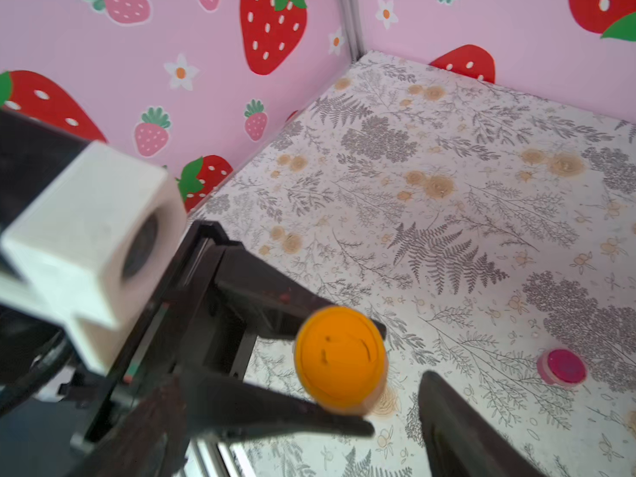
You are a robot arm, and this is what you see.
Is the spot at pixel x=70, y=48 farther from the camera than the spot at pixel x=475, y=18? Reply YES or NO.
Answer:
NO.
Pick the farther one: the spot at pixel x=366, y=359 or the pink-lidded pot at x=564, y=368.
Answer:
The pink-lidded pot at x=564, y=368.
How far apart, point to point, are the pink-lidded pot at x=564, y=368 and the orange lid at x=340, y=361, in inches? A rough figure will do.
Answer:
Roughly 13 inches.
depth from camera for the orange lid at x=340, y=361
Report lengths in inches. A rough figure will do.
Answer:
Roughly 4 inches.
